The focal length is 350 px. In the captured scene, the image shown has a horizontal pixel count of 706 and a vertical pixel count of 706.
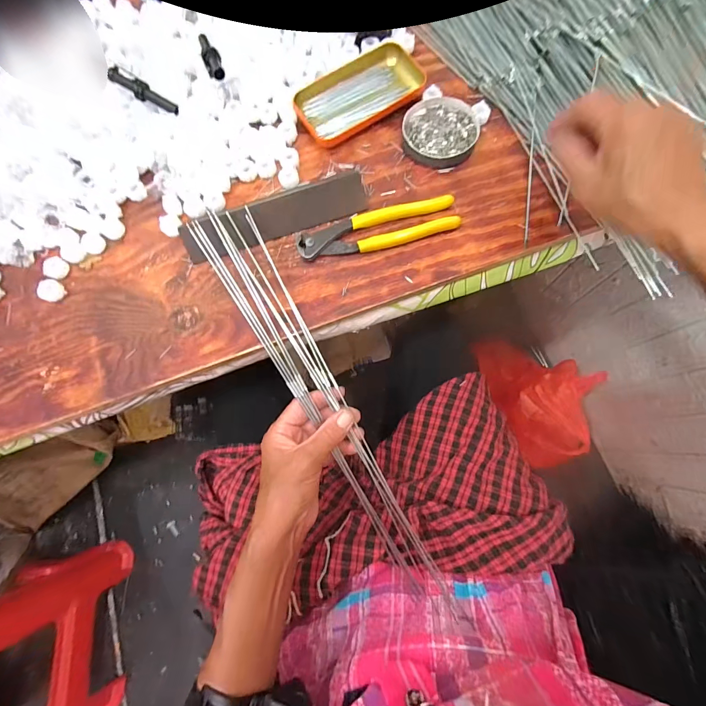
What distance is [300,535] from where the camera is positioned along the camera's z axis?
314 mm

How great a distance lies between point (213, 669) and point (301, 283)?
0.340 metres

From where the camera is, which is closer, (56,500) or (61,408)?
(61,408)

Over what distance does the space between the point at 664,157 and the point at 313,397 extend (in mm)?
326

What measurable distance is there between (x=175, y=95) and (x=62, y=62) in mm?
162

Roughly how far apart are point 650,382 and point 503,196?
0.642 m

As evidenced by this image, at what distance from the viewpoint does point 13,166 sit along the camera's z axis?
369 millimetres

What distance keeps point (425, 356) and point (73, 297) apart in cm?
90.7

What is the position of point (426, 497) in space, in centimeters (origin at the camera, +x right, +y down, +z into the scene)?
(9.0, 17.7, 42.4)

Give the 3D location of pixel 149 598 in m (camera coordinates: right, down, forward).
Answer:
(-0.554, 0.669, 0.949)

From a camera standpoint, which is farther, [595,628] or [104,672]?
[104,672]

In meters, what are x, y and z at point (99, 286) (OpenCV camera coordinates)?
(-0.272, -0.072, 0.374)

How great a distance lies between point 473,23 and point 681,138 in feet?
1.056

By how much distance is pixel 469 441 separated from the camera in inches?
17.15

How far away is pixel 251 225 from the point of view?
1.150ft

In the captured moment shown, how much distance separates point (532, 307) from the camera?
1037 millimetres

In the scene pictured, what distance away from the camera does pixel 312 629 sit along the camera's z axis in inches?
14.73

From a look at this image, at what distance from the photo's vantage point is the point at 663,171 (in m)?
0.231

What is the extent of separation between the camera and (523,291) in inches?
40.97

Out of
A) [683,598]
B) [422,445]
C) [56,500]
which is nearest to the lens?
[422,445]

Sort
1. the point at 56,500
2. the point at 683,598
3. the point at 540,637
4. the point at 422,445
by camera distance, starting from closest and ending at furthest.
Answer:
the point at 540,637
the point at 422,445
the point at 683,598
the point at 56,500

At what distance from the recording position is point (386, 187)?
38.2 centimetres

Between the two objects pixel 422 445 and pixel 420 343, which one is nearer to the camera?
pixel 422 445
